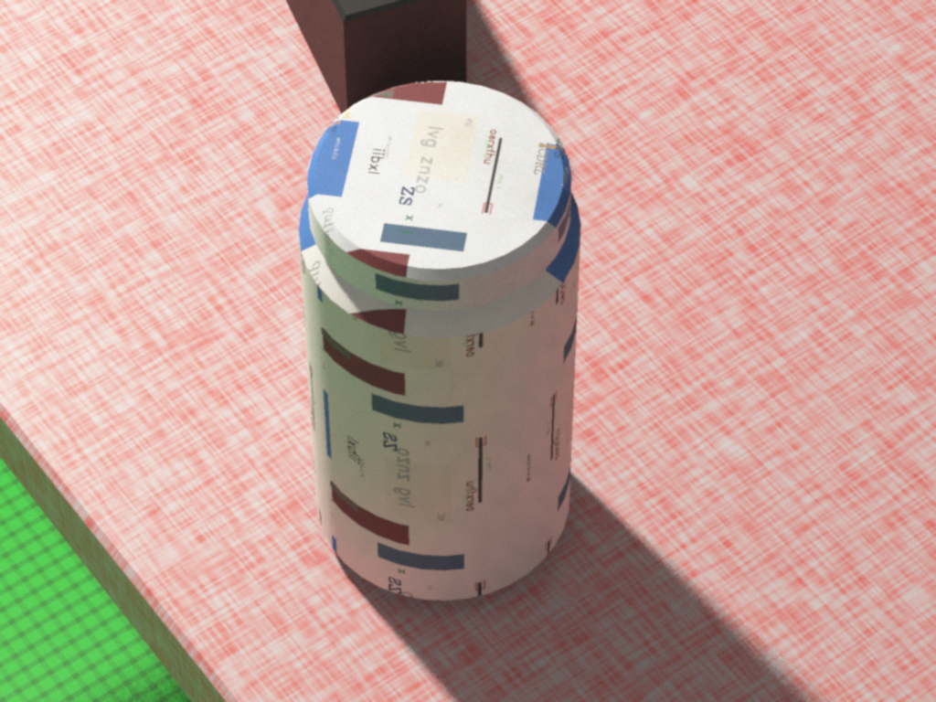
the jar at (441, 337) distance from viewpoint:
75.4 cm
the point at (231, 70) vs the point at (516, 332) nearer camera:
The point at (516, 332)
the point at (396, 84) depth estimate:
94.5 cm
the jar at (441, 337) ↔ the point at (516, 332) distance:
1.9 cm
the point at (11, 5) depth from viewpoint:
98.5 cm
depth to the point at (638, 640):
84.1 cm
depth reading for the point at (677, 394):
89.2 cm
